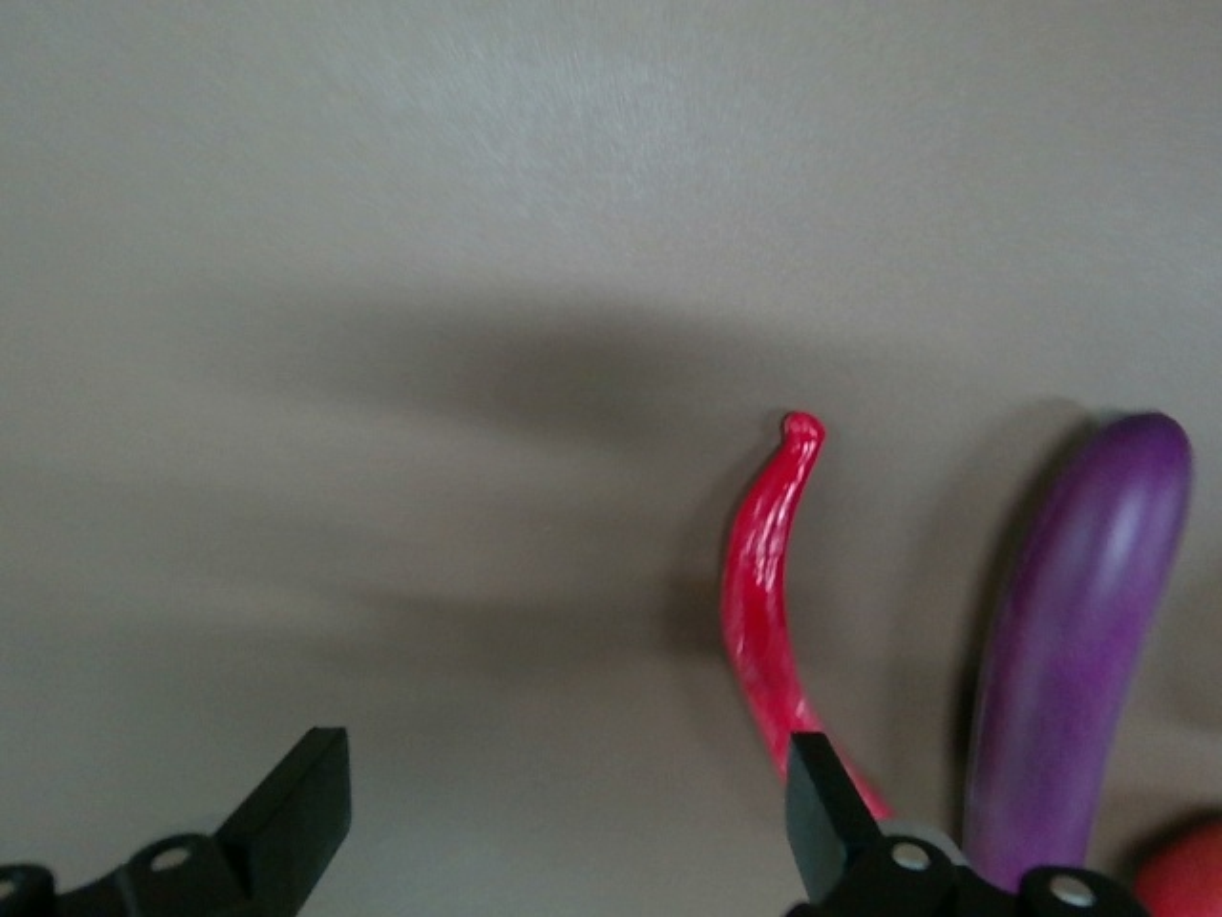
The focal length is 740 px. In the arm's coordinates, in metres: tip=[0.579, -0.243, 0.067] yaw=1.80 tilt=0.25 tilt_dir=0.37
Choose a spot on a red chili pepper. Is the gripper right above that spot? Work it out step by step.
Red chili pepper: at (753, 621)
Spot straight below the gripper: (575, 588)
Error right in the picture ≈ 0.055 m
Error up in the picture ≈ -0.010 m
Picture right, in the arm's axes = (cos(yaw), sin(yaw)) = (cos(1.80), sin(1.80)) = (-0.227, 0.974)
Picture up, in the arm's axes = (-sin(yaw), cos(yaw)) = (-0.974, -0.227)
Move = error right · picture right + error up · picture up = 0.055 · (-0.227, 0.974) + (-0.010) · (-0.974, -0.227) = (-0.003, 0.056) m
Goal = tip + move = (0.579, -0.243) + (-0.003, 0.056) = (0.576, -0.187) m
Distance to move = √((-0.003)² + 0.056²) = 0.056 m
Lined up (within 0.02 m)? 0.056 ≥ 0.02, so no
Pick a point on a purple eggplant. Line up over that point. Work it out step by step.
Purple eggplant: at (1096, 558)
Spot straight below the gripper: (575, 588)
Error right in the picture ≈ 0.148 m
Error up in the picture ≈ 0.017 m
Picture right, in the arm's axes = (cos(yaw), sin(yaw)) = (cos(1.80), sin(1.80)) = (-0.227, 0.974)
Picture up, in the arm's axes = (-sin(yaw), cos(yaw)) = (-0.974, -0.227)
Move = error right · picture right + error up · picture up = 0.148 · (-0.227, 0.974) + 0.017 · (-0.974, -0.227) = (-0.050, 0.140) m
Goal = tip + move = (0.579, -0.243) + (-0.050, 0.140) = (0.529, -0.103) m
Distance to move = √((-0.050)² + 0.140²) = 0.149 m
Lined up already (within 0.02 m)? 0.149 ≥ 0.02, so no
